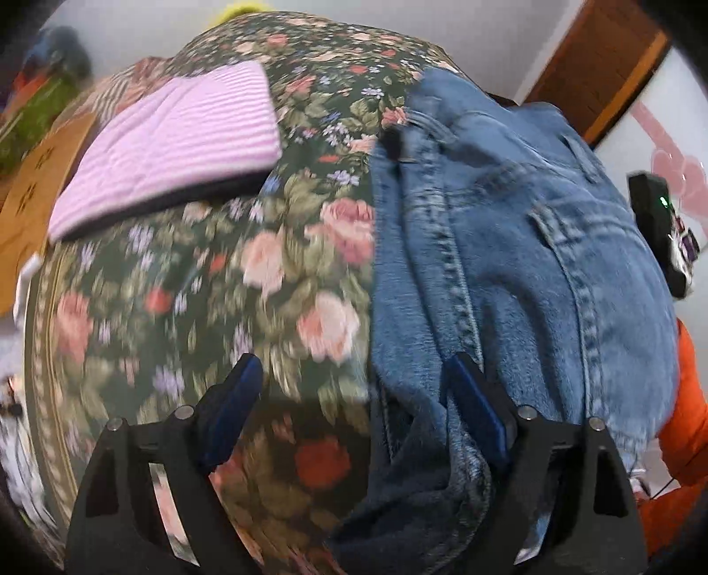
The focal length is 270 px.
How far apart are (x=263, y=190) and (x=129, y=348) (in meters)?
0.162

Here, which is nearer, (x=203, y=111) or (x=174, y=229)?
(x=174, y=229)

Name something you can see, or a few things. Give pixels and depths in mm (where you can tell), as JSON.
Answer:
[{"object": "wooden door", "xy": [597, 58]}, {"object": "floral bedspread", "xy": [198, 288], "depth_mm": 180}, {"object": "folded blue jeans", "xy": [509, 248]}, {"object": "orange sleeve", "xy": [690, 420]}, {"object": "folded pink striped cloth", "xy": [176, 136], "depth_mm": 204}]

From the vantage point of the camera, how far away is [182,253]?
7.48 inches

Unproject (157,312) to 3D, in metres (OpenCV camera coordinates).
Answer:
(-0.147, 0.020, 0.163)

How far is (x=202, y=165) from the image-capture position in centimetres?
19.8

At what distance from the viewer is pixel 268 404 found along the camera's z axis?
0.129 metres

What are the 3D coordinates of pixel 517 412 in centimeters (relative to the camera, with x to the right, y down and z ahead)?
(5.0, 3.9, 6.6)

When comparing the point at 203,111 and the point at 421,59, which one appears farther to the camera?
the point at 421,59

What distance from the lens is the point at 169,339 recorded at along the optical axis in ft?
0.517

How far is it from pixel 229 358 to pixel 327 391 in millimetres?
67

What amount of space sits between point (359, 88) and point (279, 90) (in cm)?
11.2

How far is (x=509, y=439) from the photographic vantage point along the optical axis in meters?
0.059

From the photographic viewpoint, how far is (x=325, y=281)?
0.509 feet

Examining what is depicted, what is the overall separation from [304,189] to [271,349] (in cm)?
11.9

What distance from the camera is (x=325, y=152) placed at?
24.9 centimetres

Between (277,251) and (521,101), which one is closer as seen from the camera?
(277,251)

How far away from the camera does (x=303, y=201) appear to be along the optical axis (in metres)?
0.186
